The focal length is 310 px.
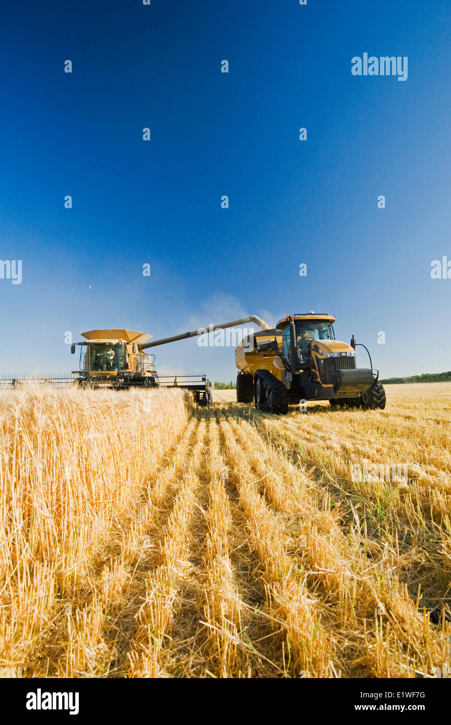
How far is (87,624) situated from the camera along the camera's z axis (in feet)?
5.51

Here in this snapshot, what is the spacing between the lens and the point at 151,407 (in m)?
5.97

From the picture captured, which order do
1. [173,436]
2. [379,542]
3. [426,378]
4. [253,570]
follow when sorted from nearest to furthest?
[253,570], [379,542], [173,436], [426,378]

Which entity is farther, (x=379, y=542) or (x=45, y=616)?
(x=379, y=542)

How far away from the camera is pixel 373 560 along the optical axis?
233 centimetres

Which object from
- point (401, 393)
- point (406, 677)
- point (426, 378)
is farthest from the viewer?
point (426, 378)

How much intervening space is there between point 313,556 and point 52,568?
1.81 m

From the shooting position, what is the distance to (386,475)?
3.75 m

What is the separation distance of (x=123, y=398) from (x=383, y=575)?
4119mm

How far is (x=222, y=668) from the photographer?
141cm

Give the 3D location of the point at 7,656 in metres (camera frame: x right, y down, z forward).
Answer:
(-1.05, 1.42, 1.51)

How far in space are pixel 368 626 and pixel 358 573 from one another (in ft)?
1.32

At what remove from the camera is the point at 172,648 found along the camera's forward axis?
5.15ft

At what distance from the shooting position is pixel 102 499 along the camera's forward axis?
307 cm

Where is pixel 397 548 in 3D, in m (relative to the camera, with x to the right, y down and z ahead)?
(1.21, 1.31, 2.21)

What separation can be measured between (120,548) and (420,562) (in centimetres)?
230

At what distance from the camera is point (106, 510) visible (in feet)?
10.0

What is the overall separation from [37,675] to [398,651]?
171 cm

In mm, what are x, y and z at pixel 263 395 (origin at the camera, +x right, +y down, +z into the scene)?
(1313, 1132, 10914)

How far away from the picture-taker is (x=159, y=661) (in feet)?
4.84

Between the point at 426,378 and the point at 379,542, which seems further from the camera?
the point at 426,378
